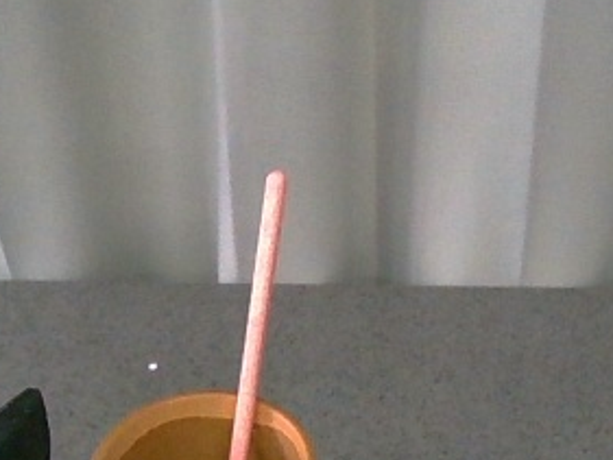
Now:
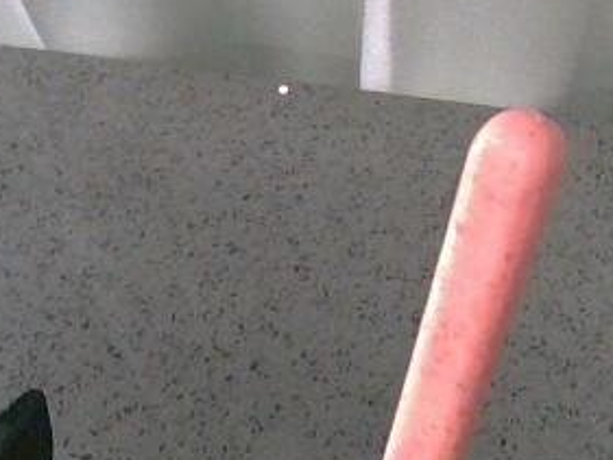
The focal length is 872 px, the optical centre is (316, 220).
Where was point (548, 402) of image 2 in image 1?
[345, 409]
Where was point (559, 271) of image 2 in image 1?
[345, 351]
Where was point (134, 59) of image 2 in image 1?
[74, 280]
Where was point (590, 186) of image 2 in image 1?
[358, 310]
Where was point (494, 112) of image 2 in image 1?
[300, 281]
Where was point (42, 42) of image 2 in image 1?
[10, 273]
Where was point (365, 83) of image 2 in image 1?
[222, 276]
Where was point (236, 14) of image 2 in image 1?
[137, 245]
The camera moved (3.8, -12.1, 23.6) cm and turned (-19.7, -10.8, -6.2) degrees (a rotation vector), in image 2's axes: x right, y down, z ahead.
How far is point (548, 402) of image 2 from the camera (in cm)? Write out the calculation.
In image 1: (345, 409)
Lens distortion: small
With the camera's turn undone = (345, 409) rotated by (19.7, 10.8, 6.2) degrees = (508, 117)
Disparity in y = 117 - 402 = -285 px
Pixels from centre = 117 - 220 = -103 px
Depth = (focal length * move down - pixels from centre * move ahead) / disparity = (872 * (-12.1) - (-103) * 23.6) / (-285) = (-10551.2 - (-2430.8)) / (-285) = -8120.4 / (-285) = 28.5 cm
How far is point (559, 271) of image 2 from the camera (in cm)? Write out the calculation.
In image 1: (345, 351)
Lens distortion: small
With the camera's turn undone = (345, 351) rotated by (19.7, 10.8, 6.2) degrees = (517, 59)
Disparity in y = 59 - 271 = -212 px
Pixels from centre = 59 - 220 = -161 px
Depth = (focal length * move down - pixels from centre * move ahead) / disparity = (872 * (-12.1) - (-161) * 23.6) / (-212) = (-10551.2 - (-3799.6)) / (-212) = -6751.6 / (-212) = 31.8 cm
